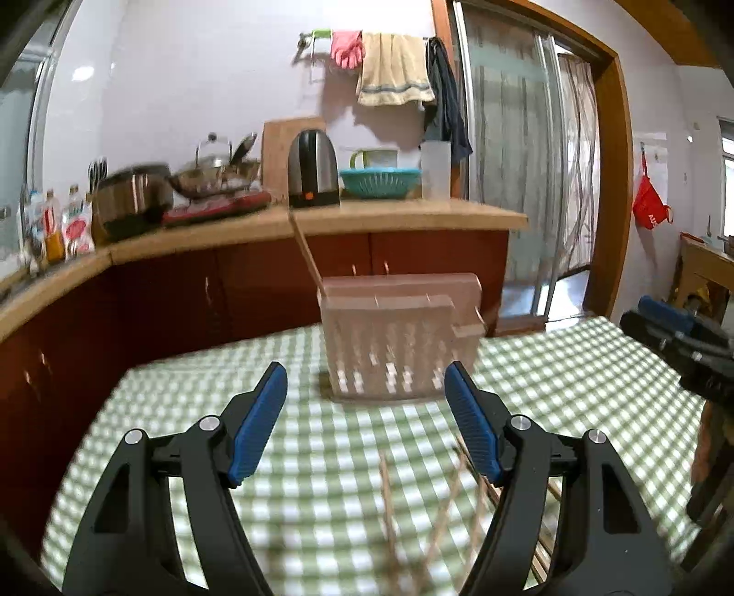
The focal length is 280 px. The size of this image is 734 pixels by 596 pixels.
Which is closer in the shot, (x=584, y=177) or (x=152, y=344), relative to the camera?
(x=152, y=344)

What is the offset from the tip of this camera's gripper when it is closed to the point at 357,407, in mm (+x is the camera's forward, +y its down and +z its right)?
(203, 104, -11)

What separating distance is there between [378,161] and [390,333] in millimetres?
780

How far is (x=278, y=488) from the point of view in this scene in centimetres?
22.1

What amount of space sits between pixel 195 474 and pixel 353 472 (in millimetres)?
235

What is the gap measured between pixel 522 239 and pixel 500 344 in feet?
4.524

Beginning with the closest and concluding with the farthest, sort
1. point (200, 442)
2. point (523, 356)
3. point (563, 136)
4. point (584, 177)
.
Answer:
point (200, 442), point (523, 356), point (563, 136), point (584, 177)

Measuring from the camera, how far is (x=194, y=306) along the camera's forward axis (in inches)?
24.73

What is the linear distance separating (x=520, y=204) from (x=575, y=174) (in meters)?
0.585

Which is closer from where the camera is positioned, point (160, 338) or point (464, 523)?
point (464, 523)

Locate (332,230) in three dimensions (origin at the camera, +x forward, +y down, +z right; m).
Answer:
(0.587, -0.138, -0.072)

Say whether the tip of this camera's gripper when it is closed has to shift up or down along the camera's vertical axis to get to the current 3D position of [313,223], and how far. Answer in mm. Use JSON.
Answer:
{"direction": "up", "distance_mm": 187}

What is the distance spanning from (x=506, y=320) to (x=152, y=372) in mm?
1830

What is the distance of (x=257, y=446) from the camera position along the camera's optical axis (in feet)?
0.256

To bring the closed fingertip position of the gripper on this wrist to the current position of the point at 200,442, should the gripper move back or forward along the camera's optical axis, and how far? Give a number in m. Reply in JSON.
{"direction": "back", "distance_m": 0.068}

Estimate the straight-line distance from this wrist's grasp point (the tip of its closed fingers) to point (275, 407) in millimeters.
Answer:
47

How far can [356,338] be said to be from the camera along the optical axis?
0.292 meters

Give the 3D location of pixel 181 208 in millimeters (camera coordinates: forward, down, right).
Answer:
(663, -251, -533)

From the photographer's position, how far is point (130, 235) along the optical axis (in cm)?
62.9

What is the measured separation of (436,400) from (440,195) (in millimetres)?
779

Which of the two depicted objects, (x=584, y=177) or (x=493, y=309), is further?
(x=584, y=177)

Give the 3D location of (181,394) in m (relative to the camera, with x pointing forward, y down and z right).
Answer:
(0.335, 0.147, -0.274)

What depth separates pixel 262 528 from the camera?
6.95 inches

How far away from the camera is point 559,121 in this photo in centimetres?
112.0

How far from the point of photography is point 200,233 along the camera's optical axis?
1.818ft

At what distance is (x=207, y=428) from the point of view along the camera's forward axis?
2.70 inches

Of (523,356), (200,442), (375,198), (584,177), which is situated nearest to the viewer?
(200,442)
